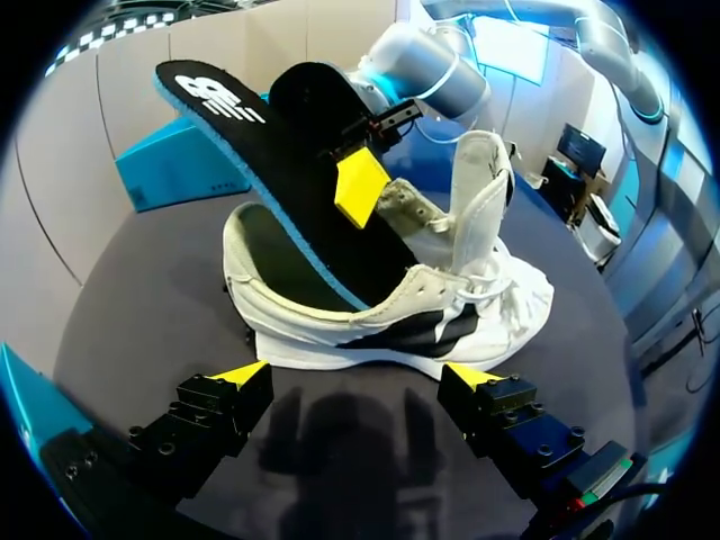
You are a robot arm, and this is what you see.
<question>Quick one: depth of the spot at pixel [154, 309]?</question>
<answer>It's roughly 20.5 cm from the lens.</answer>
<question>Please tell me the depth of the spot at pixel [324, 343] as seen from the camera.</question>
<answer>Close to 15.0 cm.</answer>
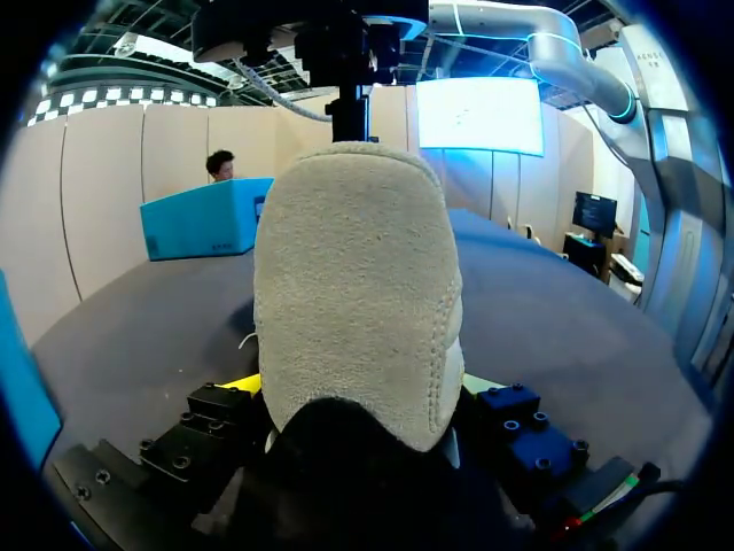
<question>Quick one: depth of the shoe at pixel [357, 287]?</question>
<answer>It's roughly 7.1 cm from the lens.</answer>
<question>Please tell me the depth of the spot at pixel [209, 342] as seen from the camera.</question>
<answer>Close to 17.4 cm.</answer>
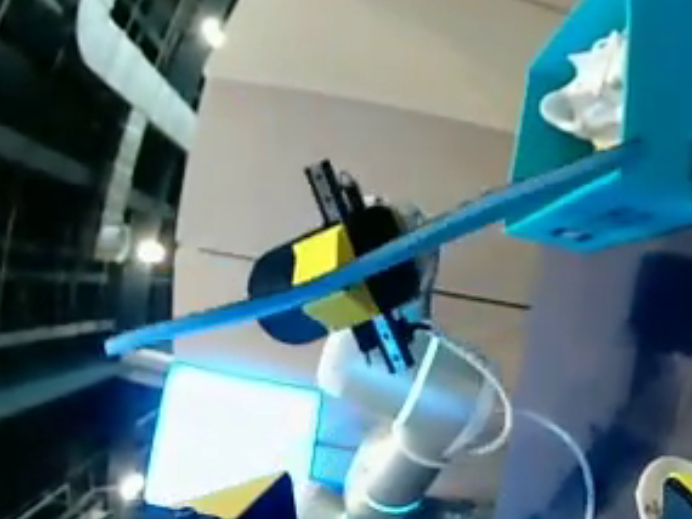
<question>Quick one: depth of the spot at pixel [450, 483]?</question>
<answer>It's roughly 210.9 cm from the lens.</answer>
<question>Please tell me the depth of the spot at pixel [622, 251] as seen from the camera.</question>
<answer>Close to 62.4 cm.</answer>
